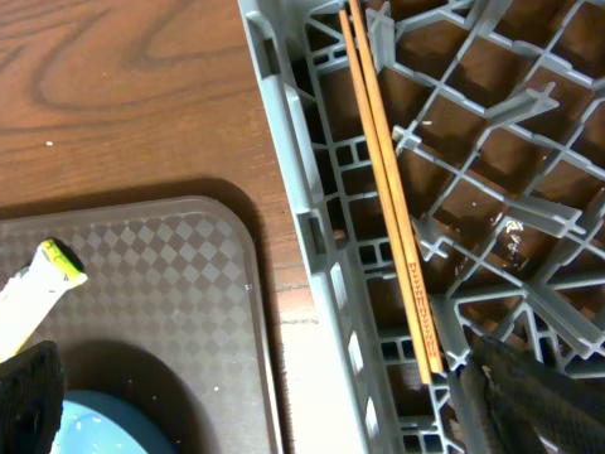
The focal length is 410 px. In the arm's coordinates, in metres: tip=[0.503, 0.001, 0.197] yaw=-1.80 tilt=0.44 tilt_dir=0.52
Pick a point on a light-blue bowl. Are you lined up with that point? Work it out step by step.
Light-blue bowl: at (124, 434)
Where the gripper would land: (328, 273)
Offset right in the image ≈ -0.157 m
Offset up in the image ≈ -0.147 m
Image right, in the arm's axes = (cos(yaw), sin(yaw)) = (cos(-1.80), sin(-1.80)) = (-0.227, -0.974)
Image up, in the arm's axes = (-sin(yaw), cos(yaw)) = (0.974, -0.227)
Move = offset right * image right + offset up * image up = -0.157 * (-0.227, -0.974) + (-0.147) * (0.974, -0.227) = (-0.108, 0.186) m
Goal = tip + move = (0.503, 0.001) + (-0.108, 0.186) = (0.395, 0.187) m
Length of the move = sqrt((-0.108)^2 + 0.186^2) = 0.215 m
Lined up (within 0.02 m)? 0.215 >= 0.02, so no
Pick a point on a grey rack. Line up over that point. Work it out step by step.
Grey rack: at (577, 342)
Where the gripper would land: (328, 273)
Offset right in the image ≈ 0.109 m
Offset up in the image ≈ -0.025 m
Image right, in the arm's axes = (cos(yaw), sin(yaw)) = (cos(-1.80), sin(-1.80)) = (-0.227, -0.974)
Image up, in the arm's axes = (-sin(yaw), cos(yaw)) = (0.974, -0.227)
Move = offset right * image right + offset up * image up = 0.109 * (-0.227, -0.974) + (-0.025) * (0.974, -0.227) = (-0.049, -0.100) m
Goal = tip + move = (0.503, 0.001) + (-0.049, -0.100) = (0.454, -0.099) m
Length of the move = sqrt((-0.049)^2 + (-0.100)^2) = 0.111 m
Lined up already (within 0.02 m)? 0.111 >= 0.02, so no
